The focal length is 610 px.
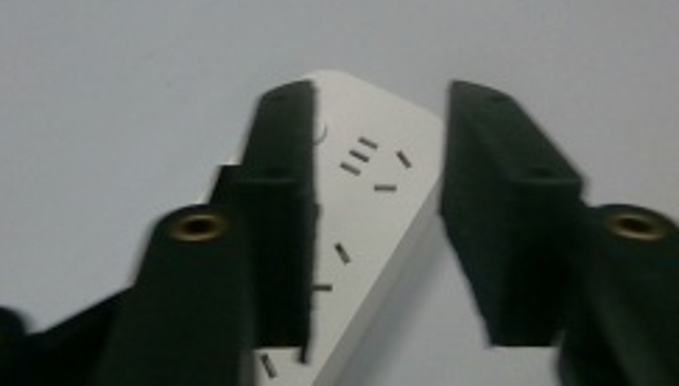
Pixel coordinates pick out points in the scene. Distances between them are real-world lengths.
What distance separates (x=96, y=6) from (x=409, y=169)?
0.634 feet

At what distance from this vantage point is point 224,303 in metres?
0.07

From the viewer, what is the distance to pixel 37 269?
0.23 meters

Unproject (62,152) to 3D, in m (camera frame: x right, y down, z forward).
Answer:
(-0.118, -0.017, 0.257)

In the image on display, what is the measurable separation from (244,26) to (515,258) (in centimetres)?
23.9

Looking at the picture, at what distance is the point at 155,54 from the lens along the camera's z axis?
0.28 m

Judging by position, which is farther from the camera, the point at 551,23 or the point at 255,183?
the point at 551,23

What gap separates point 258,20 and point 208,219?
0.771 feet

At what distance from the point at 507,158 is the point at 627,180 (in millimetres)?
186

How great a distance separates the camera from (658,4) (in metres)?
0.30

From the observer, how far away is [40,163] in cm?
25.4

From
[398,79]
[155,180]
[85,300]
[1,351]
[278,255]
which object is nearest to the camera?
[1,351]

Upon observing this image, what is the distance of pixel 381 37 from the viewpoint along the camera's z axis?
29.0 cm

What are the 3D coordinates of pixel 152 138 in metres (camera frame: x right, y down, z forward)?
(-0.081, -0.024, 0.261)

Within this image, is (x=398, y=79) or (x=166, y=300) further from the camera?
(x=398, y=79)

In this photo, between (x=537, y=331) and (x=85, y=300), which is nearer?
(x=537, y=331)

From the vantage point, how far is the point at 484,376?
209 millimetres

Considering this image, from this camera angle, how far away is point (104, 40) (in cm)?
29.0

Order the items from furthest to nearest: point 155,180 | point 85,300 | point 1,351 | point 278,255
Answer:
point 155,180 > point 85,300 > point 278,255 > point 1,351

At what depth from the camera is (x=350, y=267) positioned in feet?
0.64

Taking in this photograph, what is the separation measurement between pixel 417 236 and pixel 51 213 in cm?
14.6

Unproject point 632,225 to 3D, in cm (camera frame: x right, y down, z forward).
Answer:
(3.8, 0.4, 8.0)

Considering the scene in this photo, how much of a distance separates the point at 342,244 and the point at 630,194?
0.13m
